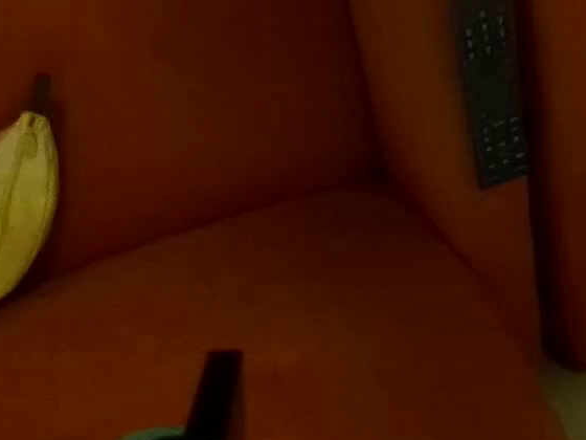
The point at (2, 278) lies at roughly 77.3 centimeters from the camera.
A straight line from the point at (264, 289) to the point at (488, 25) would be 29.6 centimeters long.
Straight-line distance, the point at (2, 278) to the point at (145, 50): 26.8 centimeters.
